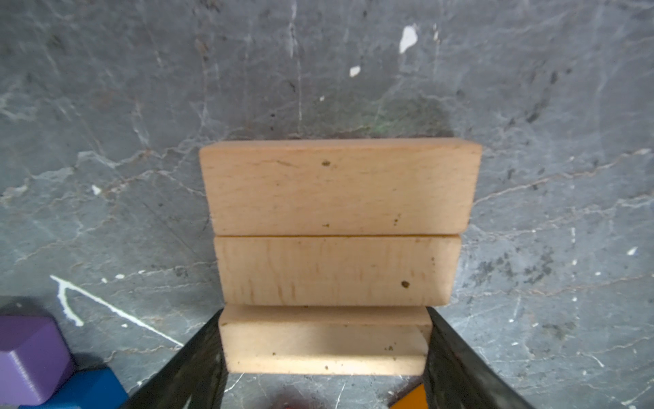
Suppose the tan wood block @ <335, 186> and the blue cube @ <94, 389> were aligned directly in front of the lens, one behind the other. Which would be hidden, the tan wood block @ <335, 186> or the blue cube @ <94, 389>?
the blue cube
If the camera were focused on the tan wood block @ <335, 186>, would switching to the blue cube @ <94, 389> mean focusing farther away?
yes
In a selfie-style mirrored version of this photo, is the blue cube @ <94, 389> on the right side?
yes
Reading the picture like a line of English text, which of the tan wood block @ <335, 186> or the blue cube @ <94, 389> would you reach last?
the tan wood block
